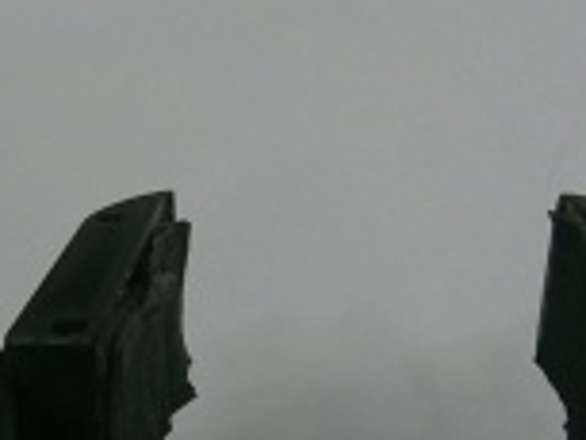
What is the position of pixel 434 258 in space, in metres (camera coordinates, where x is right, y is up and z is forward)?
(0.032, -0.009, 0.188)

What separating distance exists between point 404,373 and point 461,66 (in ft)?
0.321

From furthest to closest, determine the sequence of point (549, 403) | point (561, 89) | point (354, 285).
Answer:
point (561, 89) → point (354, 285) → point (549, 403)

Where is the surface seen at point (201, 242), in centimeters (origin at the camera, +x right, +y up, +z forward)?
(-2.1, -0.5, 19.4)

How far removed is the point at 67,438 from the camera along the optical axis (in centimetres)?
7.5

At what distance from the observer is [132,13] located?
25.4 cm

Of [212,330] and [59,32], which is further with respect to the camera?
[59,32]

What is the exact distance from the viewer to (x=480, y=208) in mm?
196

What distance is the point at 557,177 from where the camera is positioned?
20.2cm

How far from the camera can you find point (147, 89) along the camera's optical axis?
231 millimetres

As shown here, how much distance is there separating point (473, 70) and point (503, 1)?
0.033 meters

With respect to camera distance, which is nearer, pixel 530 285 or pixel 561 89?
pixel 530 285

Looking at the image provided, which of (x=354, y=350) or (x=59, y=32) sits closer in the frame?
(x=354, y=350)

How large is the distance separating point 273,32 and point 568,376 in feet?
0.548

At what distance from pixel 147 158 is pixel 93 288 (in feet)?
0.437

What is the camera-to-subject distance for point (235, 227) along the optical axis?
0.197 meters

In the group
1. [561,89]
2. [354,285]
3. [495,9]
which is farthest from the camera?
[495,9]

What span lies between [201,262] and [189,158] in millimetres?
34

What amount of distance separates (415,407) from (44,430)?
0.102 m

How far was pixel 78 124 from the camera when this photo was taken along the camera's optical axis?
0.731 feet

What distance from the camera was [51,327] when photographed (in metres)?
0.077

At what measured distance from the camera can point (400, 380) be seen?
16.8cm

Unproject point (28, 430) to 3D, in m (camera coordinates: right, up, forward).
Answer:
(-0.024, -0.019, 0.075)
